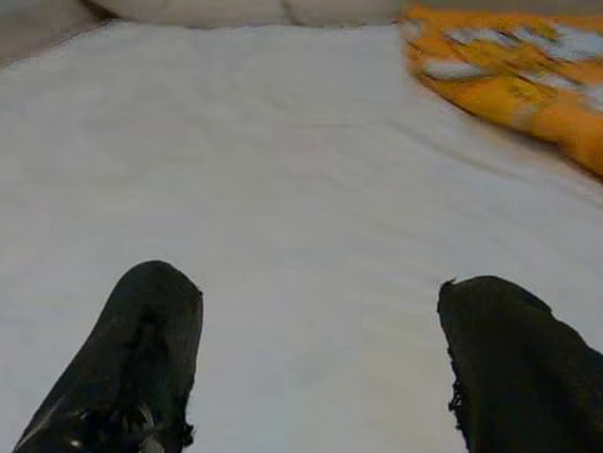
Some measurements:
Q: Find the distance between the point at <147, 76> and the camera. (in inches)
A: 32.1
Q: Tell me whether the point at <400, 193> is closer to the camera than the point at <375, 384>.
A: No.
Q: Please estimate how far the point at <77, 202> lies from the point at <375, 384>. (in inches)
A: 13.5
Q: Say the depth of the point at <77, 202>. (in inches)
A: 19.0
